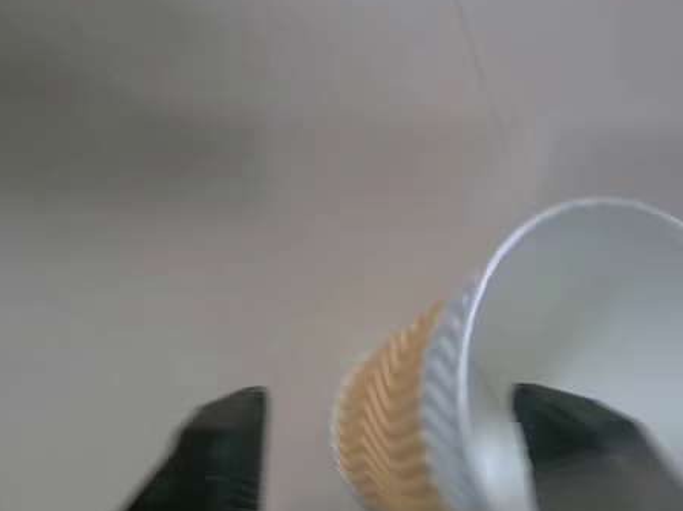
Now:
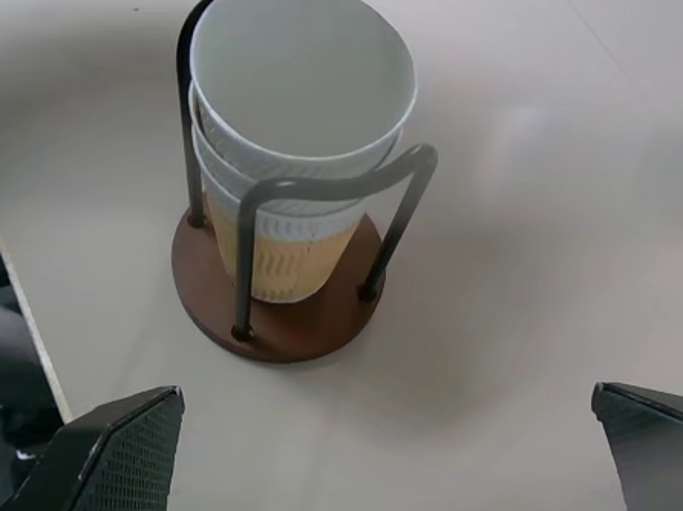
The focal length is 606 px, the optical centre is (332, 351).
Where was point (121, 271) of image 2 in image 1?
out of view
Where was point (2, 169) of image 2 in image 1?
out of view
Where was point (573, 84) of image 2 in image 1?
[393, 97]
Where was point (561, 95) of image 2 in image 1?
[363, 111]
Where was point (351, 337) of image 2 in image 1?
out of view
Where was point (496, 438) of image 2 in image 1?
out of view
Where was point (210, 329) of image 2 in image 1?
out of view
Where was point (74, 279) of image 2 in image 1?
out of view
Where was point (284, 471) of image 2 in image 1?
out of view
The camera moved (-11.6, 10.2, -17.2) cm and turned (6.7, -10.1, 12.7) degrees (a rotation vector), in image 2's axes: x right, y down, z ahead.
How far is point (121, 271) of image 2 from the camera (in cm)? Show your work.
In image 1: out of view, so can't triangulate
Depth ~ 29.5 cm
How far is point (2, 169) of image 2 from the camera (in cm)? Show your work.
In image 1: out of view, so can't triangulate
Depth ~ 30.5 cm
